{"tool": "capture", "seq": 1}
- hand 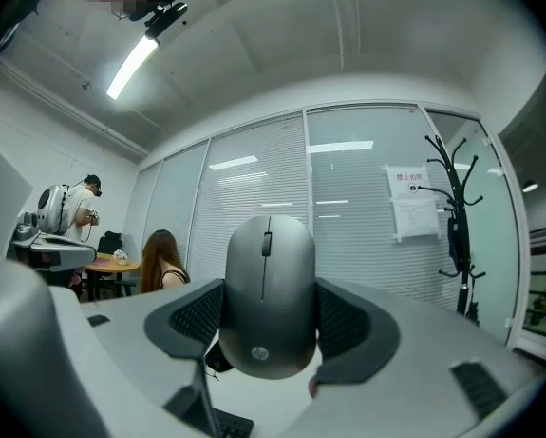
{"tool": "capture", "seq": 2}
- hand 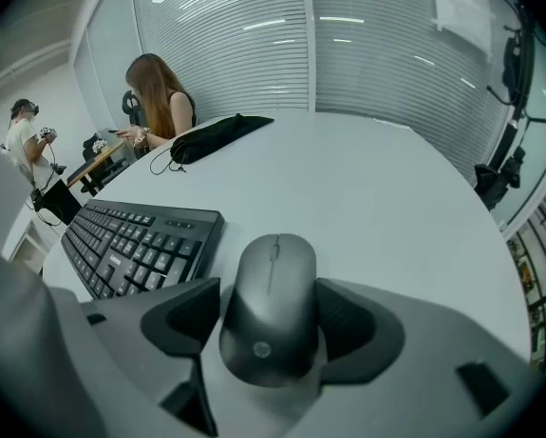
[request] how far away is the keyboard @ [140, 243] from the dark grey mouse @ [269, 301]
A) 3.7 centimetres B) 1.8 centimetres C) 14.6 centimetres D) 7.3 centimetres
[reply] C
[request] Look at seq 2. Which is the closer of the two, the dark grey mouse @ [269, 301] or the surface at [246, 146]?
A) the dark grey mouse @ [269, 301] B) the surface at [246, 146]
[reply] A
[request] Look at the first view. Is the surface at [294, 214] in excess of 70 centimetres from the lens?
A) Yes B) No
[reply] A
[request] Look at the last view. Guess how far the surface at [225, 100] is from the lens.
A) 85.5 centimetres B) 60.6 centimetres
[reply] B
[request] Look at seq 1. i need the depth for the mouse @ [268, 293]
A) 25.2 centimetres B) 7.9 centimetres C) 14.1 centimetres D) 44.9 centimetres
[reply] B
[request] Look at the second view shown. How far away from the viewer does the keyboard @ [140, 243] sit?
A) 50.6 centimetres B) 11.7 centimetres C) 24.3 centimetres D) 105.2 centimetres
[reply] B
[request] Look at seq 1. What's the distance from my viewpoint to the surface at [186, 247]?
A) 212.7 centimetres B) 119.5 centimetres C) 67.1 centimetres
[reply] B
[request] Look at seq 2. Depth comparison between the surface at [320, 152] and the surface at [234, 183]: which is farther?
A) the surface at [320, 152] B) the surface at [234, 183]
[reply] A
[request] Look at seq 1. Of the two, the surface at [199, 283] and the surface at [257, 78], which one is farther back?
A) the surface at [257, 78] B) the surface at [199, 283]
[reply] A
